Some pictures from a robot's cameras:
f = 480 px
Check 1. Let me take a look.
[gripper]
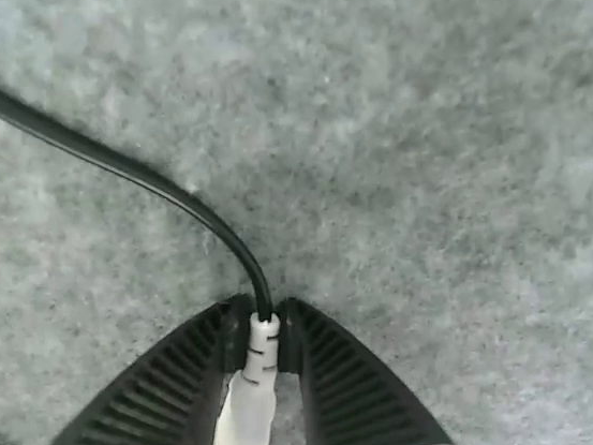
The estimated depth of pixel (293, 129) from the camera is 11 cm.
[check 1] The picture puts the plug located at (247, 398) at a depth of 12 cm.
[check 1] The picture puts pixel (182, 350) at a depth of 10 cm.
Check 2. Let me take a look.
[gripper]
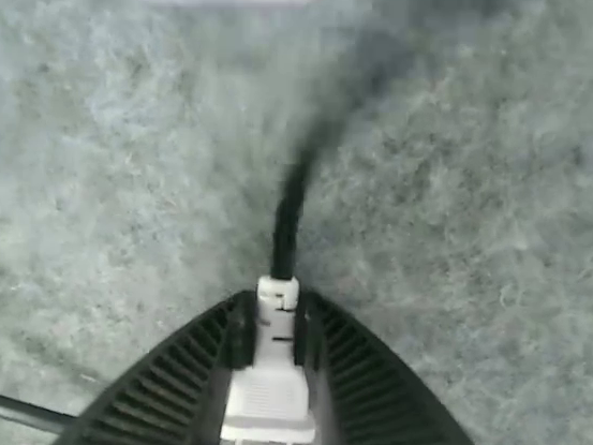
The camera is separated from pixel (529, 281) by 12 cm.
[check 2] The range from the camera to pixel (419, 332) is 12 cm.
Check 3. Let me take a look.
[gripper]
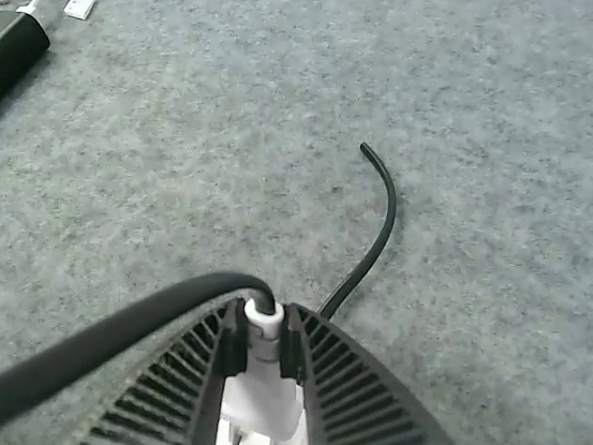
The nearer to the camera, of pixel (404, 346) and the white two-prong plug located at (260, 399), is the white two-prong plug located at (260, 399).
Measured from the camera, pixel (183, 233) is 22 cm away.
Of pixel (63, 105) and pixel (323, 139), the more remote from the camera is pixel (63, 105).
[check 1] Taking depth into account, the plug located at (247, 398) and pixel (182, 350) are 3 cm apart.
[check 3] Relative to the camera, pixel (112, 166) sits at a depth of 25 cm.
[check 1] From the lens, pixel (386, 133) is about 11 cm away.
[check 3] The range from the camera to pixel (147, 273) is 21 cm.
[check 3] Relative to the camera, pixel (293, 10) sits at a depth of 31 cm.
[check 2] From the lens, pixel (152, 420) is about 8 cm away.
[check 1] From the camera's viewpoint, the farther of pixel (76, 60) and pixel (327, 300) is pixel (327, 300).
